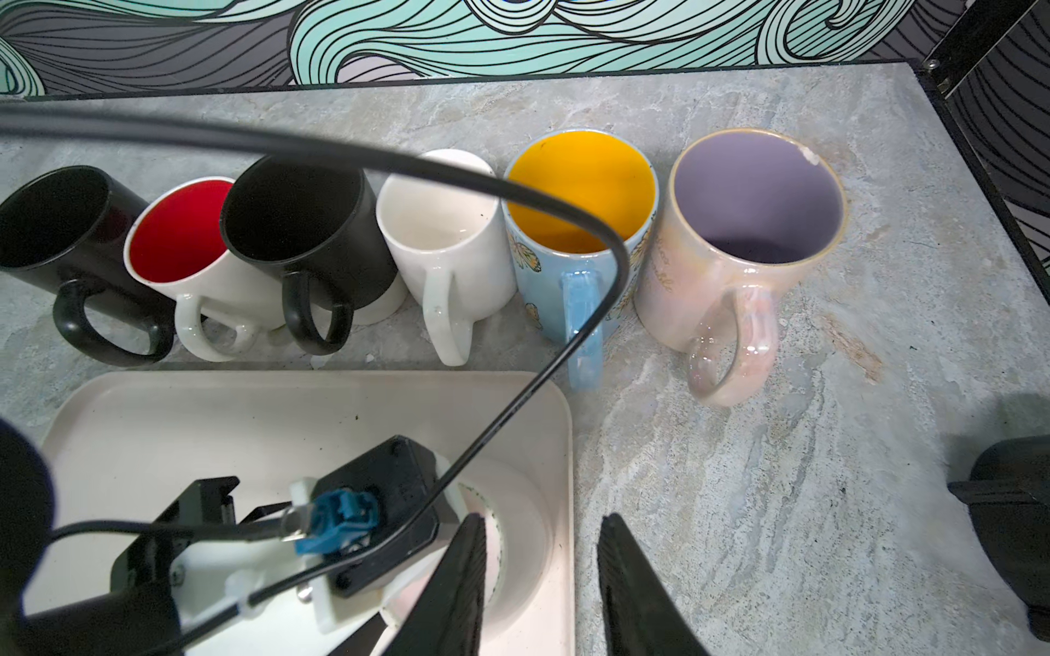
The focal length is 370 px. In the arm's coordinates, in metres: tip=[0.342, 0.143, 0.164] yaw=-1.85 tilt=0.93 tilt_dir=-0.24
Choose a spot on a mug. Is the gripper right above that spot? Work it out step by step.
Mug: pixel (523, 545)
Spot straight below the gripper: (550, 523)
Gap right in the image ≈ -0.016 m
Gap up in the image ≈ -0.012 m
Image right, in the arm's axes = (cos(yaw), sin(yaw)) = (cos(-1.85), sin(-1.85)) = (-0.276, -0.961)
Image up, in the arm's axes = (-sin(yaw), cos(yaw)) = (0.961, -0.276)
Move = gap right * image right + gap up * image up = -0.016 * (-0.276, -0.961) + (-0.012) * (0.961, -0.276) = (-0.007, 0.019) m
Goal = tip + move = (0.342, 0.143) + (-0.007, 0.019) = (0.335, 0.162) m
Length of the move = sqrt((-0.007)^2 + 0.019^2) = 0.02025 m
Lined up (within 0.02 m)? 0.02025 >= 0.02, so no
